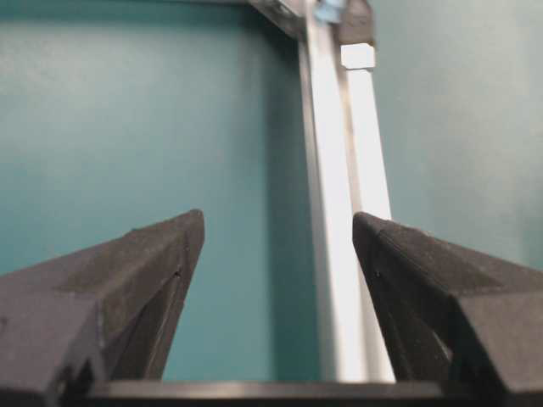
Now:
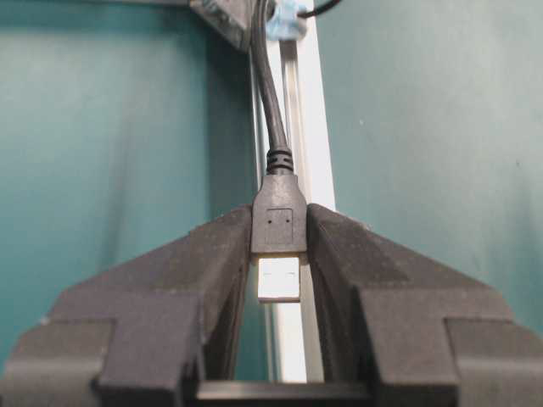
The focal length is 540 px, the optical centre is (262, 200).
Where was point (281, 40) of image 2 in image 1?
[330, 23]
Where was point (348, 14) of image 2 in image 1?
[385, 10]
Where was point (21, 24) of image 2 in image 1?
[107, 19]
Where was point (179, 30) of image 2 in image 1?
[239, 24]
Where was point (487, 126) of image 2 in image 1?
[515, 101]
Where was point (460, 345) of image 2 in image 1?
on the gripper
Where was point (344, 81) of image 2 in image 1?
[384, 64]
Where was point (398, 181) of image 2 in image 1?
[437, 147]
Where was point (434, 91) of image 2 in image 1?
[466, 72]
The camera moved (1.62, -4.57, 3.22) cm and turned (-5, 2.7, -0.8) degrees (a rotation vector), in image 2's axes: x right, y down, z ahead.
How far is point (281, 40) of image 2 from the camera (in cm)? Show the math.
Same point in image 1: (330, 23)
Lens distortion: small
Corrected for the turn = (330, 23) rotated by (5, -2.7, 0.8) degrees = (309, -29)
Parallax in y = -29 - 40 = -69 px
Pixels from centre = -29 - 200 = -229 px
Depth = (focal length · move down - pixels from centre · move ahead) / parallax = (540 · (-4.57) - (-229) · 3.22) / (-69) = (-2467.8 - (-737.38)) / (-69) = -1730.42 / (-69) = 25.1 cm
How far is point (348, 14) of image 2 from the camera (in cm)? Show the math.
Same point in image 1: (385, 10)
Lens distortion: small
Corrected for the turn = (385, 10) rotated by (5, -2.7, 0.8) degrees = (365, -41)
Parallax in y = -41 - 14 = -55 px
Pixels from centre = -41 - 200 = -241 px
Depth = (focal length · move down - pixels from centre · move ahead) / parallax = (540 · (-4.57) - (-241) · 3.22) / (-55) = (-2467.8 - (-776.02)) / (-55) = -1691.78 / (-55) = 30.8 cm
